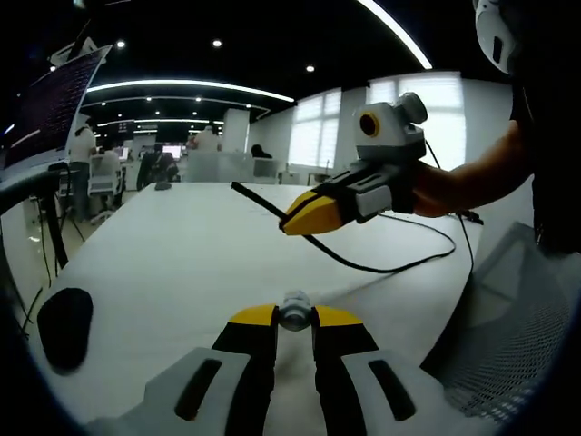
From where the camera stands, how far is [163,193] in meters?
0.69

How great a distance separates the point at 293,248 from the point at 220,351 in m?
0.29

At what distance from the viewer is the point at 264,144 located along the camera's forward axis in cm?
602.5

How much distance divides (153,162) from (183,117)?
14.617 feet

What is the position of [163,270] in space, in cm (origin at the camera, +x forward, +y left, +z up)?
(21.3, 17.7, -6.9)

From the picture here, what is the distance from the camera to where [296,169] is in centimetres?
452.1

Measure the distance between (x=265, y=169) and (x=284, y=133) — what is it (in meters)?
2.58

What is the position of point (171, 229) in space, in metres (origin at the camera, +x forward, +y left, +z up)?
(0.349, 0.260, -0.021)

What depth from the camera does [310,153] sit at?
4.17m

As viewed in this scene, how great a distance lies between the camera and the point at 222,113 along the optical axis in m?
5.64

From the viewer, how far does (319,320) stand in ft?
0.28

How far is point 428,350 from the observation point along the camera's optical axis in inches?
4.95

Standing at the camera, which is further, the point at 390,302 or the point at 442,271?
the point at 442,271

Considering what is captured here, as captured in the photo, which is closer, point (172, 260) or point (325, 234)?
point (172, 260)

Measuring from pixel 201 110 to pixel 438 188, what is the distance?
23.443 feet

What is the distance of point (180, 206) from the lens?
0.52 meters

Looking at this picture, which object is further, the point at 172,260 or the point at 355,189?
the point at 172,260

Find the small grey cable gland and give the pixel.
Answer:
[293,309]
